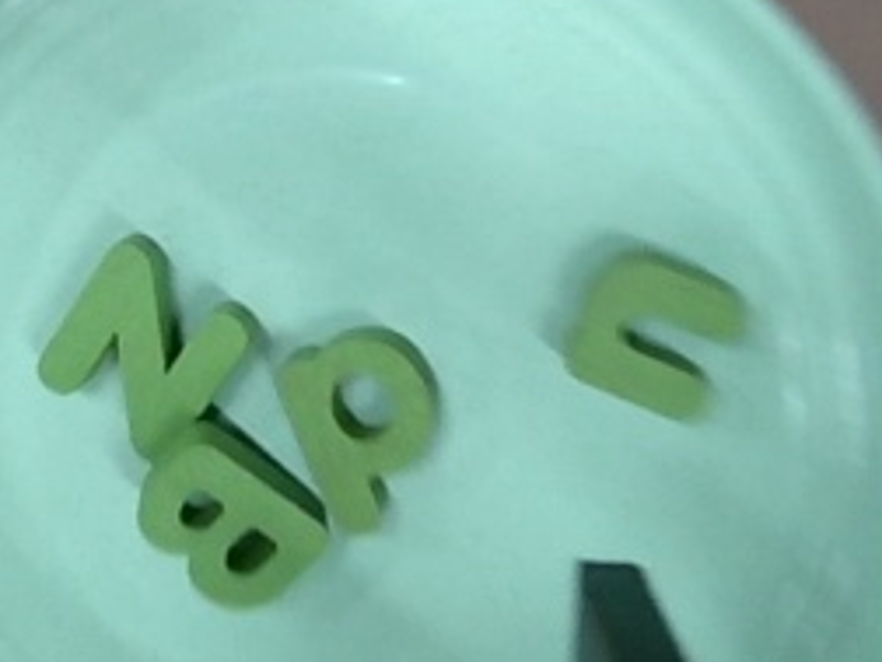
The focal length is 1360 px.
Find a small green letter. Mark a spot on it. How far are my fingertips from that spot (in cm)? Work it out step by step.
Where the fingertips would meet: at (223, 651), depth ≈ 16.4 cm
Small green letter: at (348, 453), depth ≈ 23.3 cm
Ahead = object depth - fingertip depth = 23.3 - 16.4 = 6.9 cm
Right of the fingertips ≈ 1.7 cm
Down from the fingertips ≈ -0.8 cm
Straight-line distance = √(ahead² + right² + down²) = √(6.9² + 1.7² + (-0.8)²) = 7.2 cm
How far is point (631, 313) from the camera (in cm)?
22.2
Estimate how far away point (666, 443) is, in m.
0.226
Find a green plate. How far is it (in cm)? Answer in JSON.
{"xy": [393, 71], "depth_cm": 22.7}
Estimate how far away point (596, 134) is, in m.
0.221
